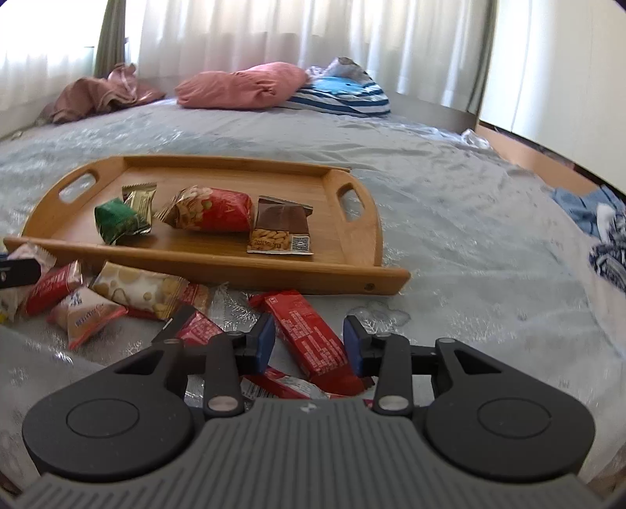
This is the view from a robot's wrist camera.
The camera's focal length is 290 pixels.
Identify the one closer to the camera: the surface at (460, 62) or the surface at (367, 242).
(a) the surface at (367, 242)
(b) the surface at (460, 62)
(a) the surface at (367, 242)
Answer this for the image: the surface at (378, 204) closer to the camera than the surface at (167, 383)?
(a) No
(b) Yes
(a) No
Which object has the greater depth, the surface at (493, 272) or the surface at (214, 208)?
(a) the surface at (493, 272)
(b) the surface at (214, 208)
(a) the surface at (493, 272)
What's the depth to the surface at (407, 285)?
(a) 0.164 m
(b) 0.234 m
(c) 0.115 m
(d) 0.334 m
(b) 0.234 m
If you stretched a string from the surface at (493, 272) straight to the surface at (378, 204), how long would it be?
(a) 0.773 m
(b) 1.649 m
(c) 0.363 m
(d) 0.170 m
(d) 0.170 m
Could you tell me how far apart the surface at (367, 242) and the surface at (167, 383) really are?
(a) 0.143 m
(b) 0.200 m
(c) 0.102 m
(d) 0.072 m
(b) 0.200 m
